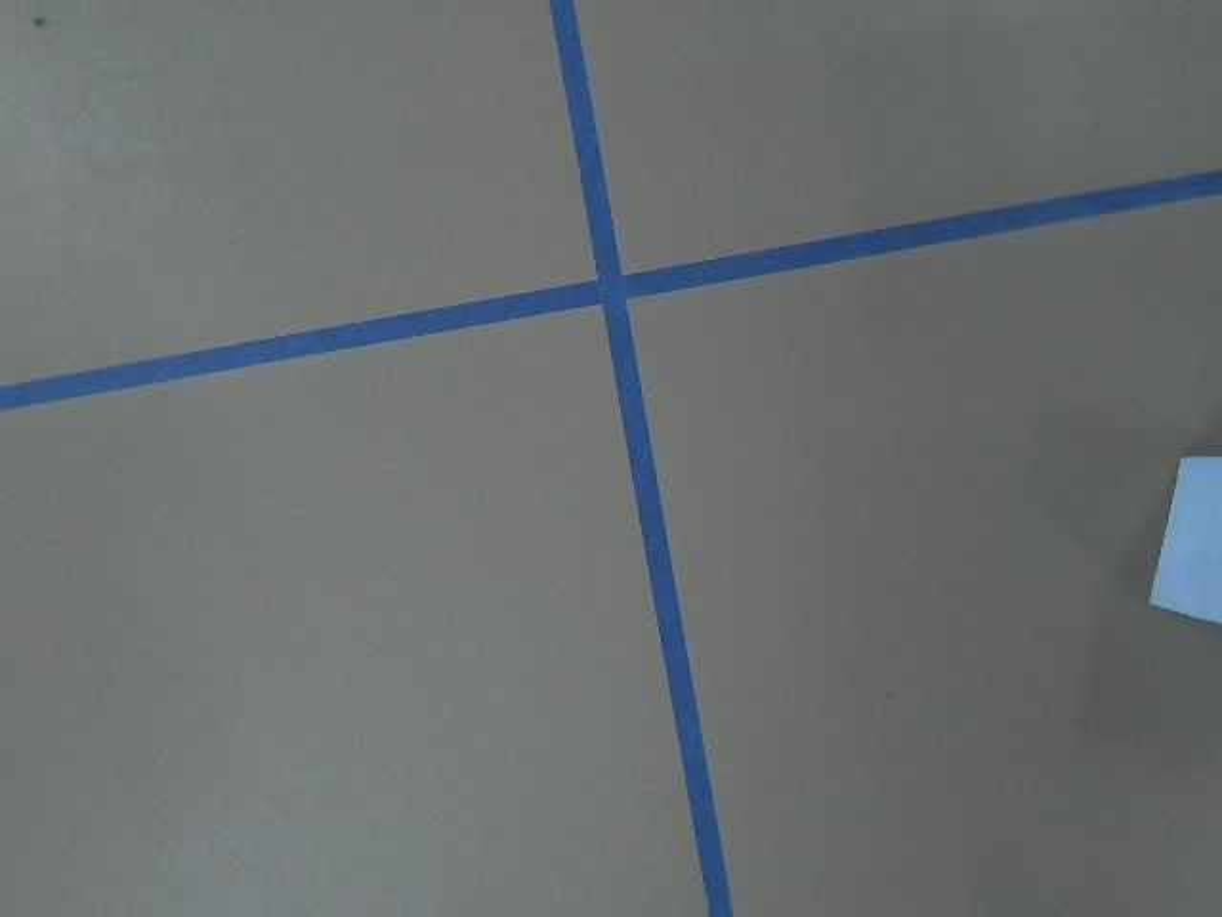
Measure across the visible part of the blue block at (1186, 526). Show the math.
Real span: about 6.2 cm
Endpoints: (1186, 459), (1186, 614)
Span in the image = 614 - 459 = 155 px
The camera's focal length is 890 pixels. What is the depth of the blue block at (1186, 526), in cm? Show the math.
Depth = focal length * real span / span in the image = 890 * 6.2 / 155 = 35.6 cm
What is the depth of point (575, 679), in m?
0.372
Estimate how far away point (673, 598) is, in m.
0.370
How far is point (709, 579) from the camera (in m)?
0.370
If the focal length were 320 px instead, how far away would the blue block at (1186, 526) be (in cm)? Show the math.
Depth = focal length * real span / span in the image = 320 * 6.2 / 155 = 12.8 cm
